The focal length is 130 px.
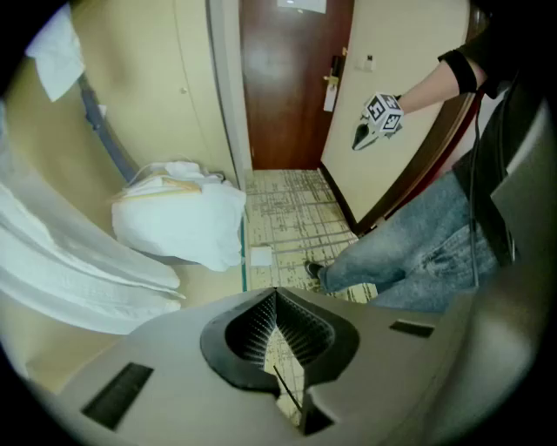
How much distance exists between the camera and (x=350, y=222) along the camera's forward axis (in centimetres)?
105.4

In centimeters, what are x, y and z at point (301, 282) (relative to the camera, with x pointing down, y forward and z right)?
(40.8, 81.1, 17.2)

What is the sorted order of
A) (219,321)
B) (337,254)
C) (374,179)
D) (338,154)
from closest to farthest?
(219,321) < (374,179) < (337,254) < (338,154)

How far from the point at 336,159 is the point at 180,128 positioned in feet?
3.950

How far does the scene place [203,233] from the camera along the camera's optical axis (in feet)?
1.369

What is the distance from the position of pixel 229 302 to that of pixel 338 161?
1.313 m

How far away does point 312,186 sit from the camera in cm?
130.3

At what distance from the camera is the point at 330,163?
3.969 ft

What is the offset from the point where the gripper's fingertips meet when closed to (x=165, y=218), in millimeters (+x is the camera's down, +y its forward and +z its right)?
(-62, 240, -358)

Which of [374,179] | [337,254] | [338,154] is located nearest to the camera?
[374,179]

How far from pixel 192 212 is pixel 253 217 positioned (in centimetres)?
71.1

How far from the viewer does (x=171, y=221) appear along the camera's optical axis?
0.361 meters

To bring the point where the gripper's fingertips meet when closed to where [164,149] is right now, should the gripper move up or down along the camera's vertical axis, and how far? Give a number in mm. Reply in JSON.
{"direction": "up", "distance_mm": 399}

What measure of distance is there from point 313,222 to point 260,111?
102.2cm

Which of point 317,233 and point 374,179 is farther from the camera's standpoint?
point 317,233

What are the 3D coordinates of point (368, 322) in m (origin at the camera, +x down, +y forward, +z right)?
(0.051, 0.048, 0.047)

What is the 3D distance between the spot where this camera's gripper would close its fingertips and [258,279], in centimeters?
79.5

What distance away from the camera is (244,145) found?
112.8 centimetres

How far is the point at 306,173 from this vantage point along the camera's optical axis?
1.417 m

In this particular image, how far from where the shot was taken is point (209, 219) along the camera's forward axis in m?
0.416

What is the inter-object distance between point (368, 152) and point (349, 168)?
0.232 metres

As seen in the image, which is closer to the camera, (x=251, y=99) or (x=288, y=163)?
(x=251, y=99)

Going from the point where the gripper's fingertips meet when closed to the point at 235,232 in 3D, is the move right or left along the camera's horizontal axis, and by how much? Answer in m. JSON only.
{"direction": "left", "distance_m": 0.165}

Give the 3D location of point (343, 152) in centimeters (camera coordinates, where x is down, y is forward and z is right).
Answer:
(-58.5, 98.7, 58.4)

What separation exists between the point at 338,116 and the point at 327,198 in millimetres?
762

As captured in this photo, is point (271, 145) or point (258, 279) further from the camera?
point (271, 145)

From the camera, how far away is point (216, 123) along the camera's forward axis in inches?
17.67
